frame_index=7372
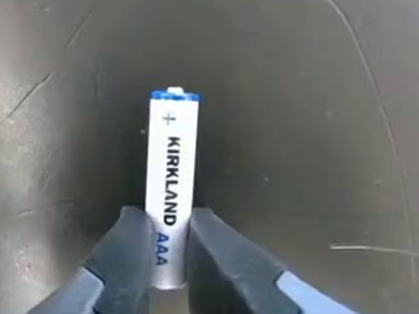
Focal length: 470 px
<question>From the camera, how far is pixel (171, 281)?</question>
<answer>0.101 m</answer>
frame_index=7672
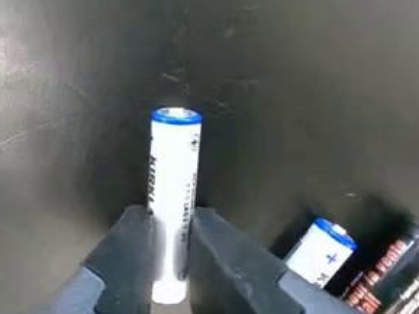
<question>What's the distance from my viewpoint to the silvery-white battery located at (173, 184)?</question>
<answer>0.097 m</answer>
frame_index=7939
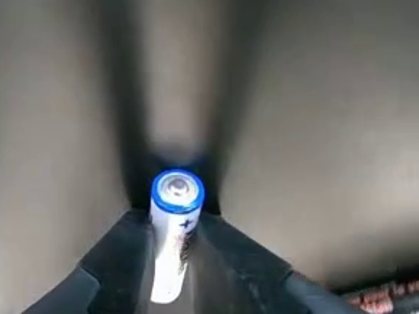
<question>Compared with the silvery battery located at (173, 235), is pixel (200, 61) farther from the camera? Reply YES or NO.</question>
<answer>NO</answer>
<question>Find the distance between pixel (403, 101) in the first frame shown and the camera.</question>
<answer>0.115 m</answer>
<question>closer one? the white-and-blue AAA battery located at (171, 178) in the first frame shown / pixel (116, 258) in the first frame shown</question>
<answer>pixel (116, 258) in the first frame shown</answer>
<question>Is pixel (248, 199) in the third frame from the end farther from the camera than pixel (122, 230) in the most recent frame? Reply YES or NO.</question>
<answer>YES</answer>
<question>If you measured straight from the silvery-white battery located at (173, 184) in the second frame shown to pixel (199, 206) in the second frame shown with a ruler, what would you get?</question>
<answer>0.009 m</answer>
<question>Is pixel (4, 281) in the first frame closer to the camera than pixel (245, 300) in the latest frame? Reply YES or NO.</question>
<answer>NO</answer>
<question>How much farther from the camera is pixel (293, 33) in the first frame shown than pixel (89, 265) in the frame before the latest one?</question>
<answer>0.034 m</answer>
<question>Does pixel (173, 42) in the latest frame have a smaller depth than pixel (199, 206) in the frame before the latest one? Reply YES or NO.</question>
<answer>YES</answer>
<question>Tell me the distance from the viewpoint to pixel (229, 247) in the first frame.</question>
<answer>0.085 m</answer>
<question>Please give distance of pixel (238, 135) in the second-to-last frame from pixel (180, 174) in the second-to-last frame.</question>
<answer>0.014 m</answer>
